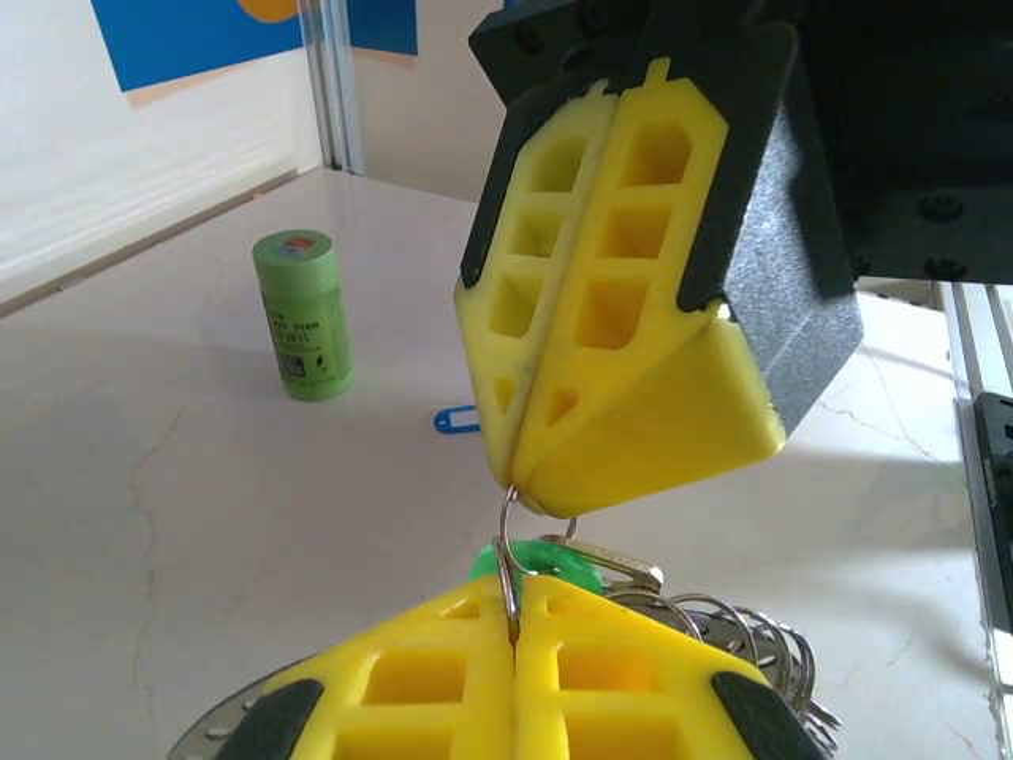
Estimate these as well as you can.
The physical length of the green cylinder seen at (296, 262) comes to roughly 11.3 cm.
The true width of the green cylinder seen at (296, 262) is 4.7 cm.
